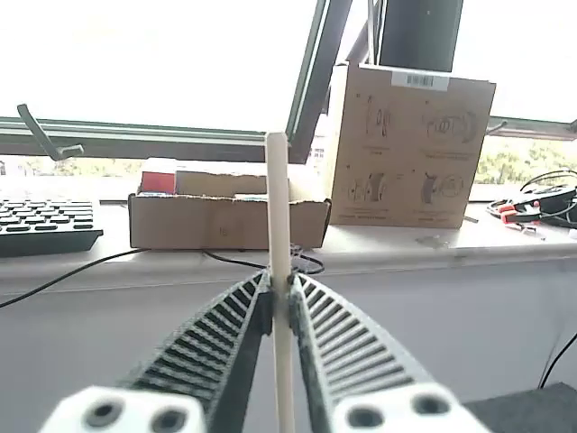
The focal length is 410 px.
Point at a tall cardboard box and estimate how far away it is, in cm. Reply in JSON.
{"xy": [401, 155], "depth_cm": 49.7}
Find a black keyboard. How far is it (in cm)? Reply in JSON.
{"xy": [34, 225], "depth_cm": 34.9}
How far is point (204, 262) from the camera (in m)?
0.377
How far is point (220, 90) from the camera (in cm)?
73.8
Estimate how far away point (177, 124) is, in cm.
75.3
